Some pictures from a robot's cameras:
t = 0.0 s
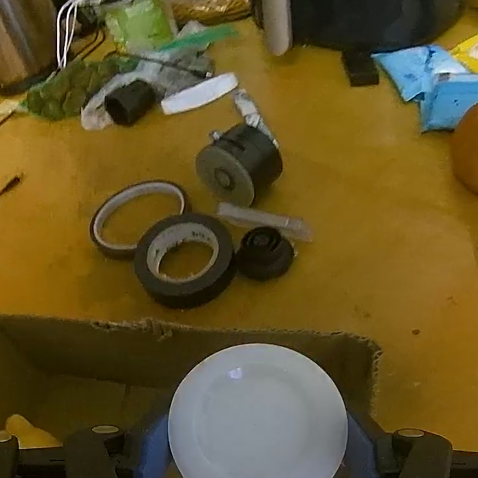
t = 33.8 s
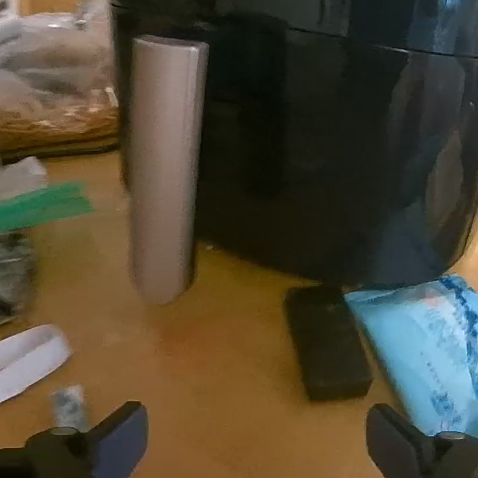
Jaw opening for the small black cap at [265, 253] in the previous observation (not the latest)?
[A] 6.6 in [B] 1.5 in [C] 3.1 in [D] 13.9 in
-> B
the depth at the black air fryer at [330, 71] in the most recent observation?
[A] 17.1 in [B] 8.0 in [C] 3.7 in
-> B
